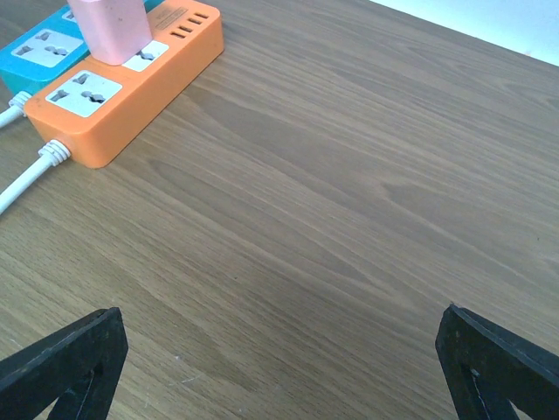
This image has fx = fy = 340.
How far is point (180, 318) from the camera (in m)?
0.175
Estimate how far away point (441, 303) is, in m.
0.191
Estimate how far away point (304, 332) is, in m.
0.177
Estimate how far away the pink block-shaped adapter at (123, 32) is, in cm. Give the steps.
True size ≈ 4.4 cm
Endpoints: (81, 32), (151, 32)
Size in pixels = 151 - 81 = 70 px
Distance = focal length * true size / size in pixels = 340 * 4.4 / 70 = 21.4 cm
